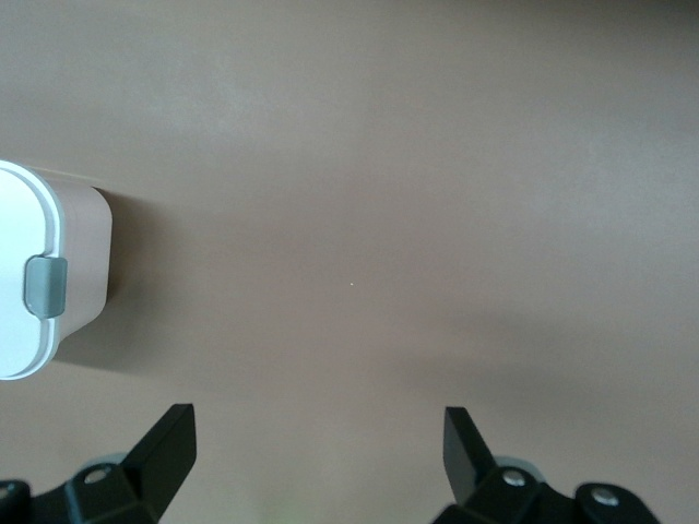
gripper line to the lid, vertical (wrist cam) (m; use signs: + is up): +0.025
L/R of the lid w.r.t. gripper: left
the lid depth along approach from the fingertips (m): 0.275
